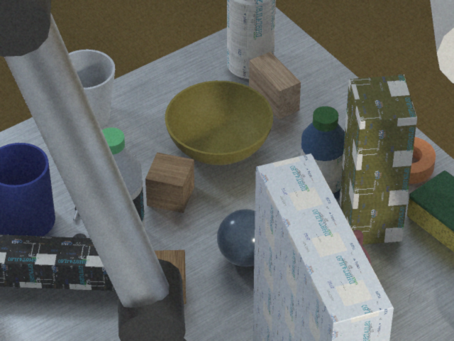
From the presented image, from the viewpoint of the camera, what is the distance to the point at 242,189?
1.82 m

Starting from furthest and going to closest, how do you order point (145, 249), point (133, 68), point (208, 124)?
point (133, 68)
point (208, 124)
point (145, 249)

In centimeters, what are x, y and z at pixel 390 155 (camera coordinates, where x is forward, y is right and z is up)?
(165.6, 18.2, 1.7)

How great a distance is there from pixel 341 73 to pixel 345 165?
26.3 cm

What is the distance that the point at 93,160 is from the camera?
4.428ft

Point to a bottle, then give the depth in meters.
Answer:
(325,145), 1.743 meters

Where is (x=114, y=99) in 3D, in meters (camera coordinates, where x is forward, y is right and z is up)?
(1.937, -0.147, 0.092)

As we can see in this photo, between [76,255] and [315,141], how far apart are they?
30.8 centimetres

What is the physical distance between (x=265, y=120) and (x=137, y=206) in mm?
245

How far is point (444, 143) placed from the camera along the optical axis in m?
3.06

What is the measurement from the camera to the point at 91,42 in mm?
3291

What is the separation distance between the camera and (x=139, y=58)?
3.25 meters

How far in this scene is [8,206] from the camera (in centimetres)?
172.0

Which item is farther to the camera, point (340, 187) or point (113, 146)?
point (340, 187)

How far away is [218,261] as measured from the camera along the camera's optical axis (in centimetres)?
174.1

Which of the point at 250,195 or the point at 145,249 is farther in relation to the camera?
the point at 250,195

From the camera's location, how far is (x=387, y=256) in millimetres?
1746

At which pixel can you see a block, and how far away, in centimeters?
(169, 182), 176.6 centimeters

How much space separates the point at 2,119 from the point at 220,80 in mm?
1309
